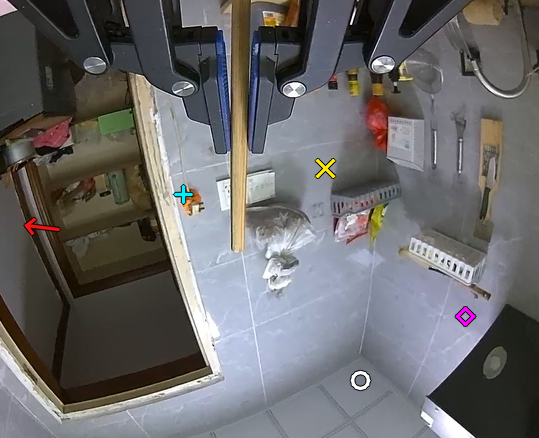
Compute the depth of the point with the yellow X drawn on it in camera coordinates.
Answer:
91.9 cm
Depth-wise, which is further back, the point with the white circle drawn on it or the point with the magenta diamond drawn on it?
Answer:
The point with the white circle drawn on it
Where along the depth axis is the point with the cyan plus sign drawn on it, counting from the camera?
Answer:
73.4 cm
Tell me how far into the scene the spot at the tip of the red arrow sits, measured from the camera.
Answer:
130.6 cm
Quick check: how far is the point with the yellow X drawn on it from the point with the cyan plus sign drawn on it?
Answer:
46.3 cm
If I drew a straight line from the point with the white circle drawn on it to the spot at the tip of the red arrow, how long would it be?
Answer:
213.8 cm
